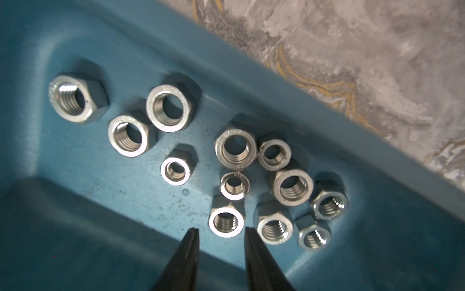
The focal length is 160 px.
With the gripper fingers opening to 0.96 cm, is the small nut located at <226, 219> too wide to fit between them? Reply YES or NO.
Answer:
YES
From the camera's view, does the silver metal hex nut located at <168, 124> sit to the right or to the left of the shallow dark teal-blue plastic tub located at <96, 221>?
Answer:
right
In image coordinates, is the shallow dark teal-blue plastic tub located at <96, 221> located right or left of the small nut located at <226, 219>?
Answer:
left
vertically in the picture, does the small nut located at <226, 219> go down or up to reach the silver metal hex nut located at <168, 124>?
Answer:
up
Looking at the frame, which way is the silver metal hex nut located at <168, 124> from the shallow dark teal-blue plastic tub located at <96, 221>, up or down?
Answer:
up
